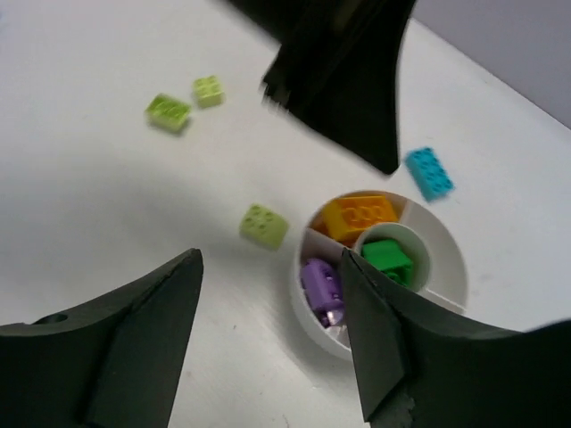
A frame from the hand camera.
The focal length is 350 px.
After giving the photo a quarter turn to the left, is the gripper below or above the dark green lego at (385, 254)?
1. below
2. above
Answer: 1
Without any mirroring error, which side of the gripper does the dark green lego at (385, 254) show up on in the camera image, right or left?
1. right
2. left
Answer: 1
